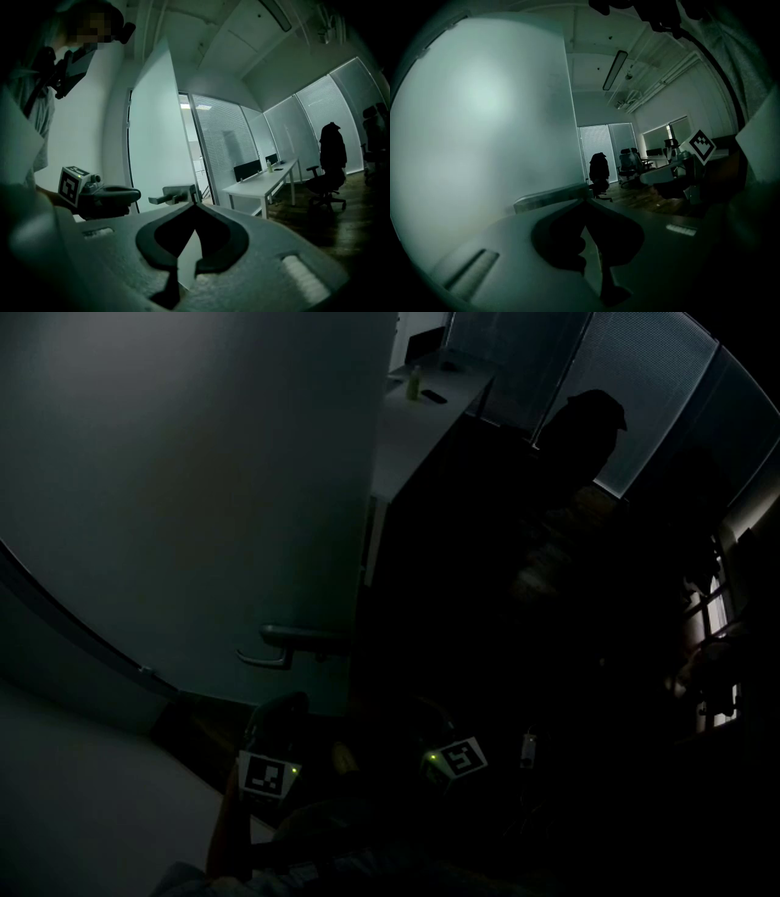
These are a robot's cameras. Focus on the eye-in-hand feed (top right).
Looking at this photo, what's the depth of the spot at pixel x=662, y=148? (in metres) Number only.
2.63
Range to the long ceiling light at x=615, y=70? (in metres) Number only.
1.51
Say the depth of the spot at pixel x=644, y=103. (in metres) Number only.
3.02
